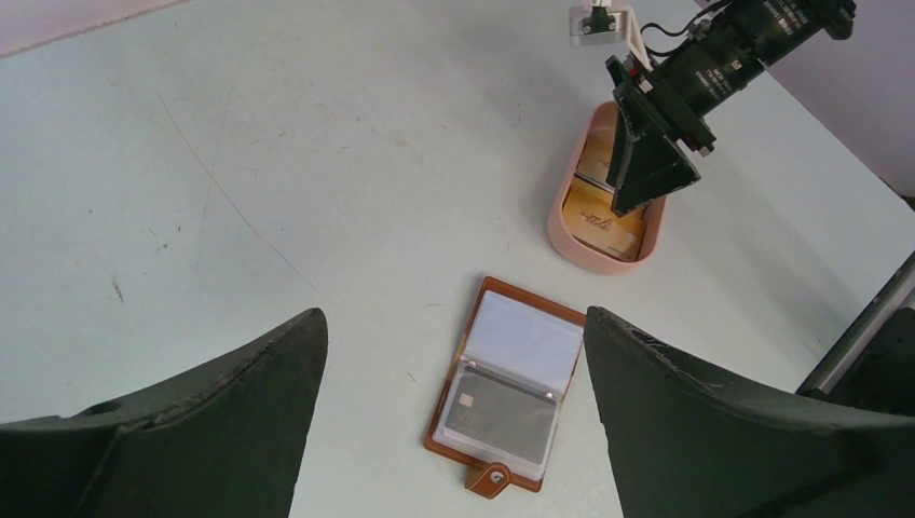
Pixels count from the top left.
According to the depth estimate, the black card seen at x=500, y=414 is 0.383m from the camera.
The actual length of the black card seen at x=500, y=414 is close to 0.086m.
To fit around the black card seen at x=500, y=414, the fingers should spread 0.051m.
